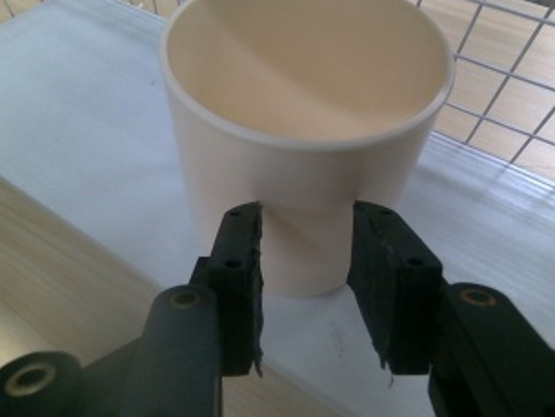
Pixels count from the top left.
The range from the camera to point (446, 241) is 0.18 metres.
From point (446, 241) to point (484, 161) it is 0.06 metres.
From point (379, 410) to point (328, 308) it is 0.04 metres.
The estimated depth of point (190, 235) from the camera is 0.18 metres.
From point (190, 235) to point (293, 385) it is 0.08 metres.
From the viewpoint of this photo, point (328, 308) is 0.16 metres away.
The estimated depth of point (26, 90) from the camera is 0.23 metres.
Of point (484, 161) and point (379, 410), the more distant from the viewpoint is point (484, 161).
